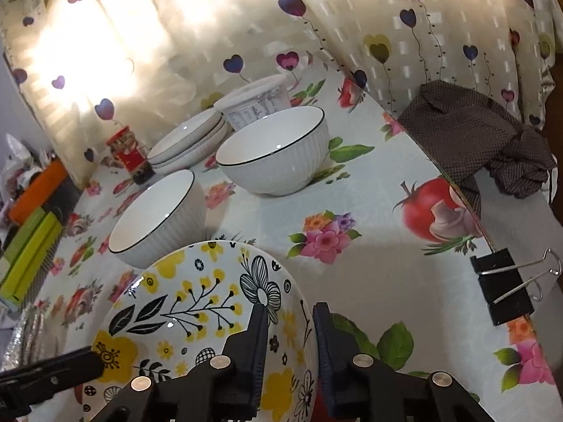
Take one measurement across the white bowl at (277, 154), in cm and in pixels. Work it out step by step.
Physical size ≈ 10.1 cm
Opposite edges: (224, 173), (329, 137)
Size in the image = sqrt((329 - 224)^2 + (173 - 137)^2) = 111 px
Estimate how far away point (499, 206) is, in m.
0.376
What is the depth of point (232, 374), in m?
0.074
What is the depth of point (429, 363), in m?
0.117
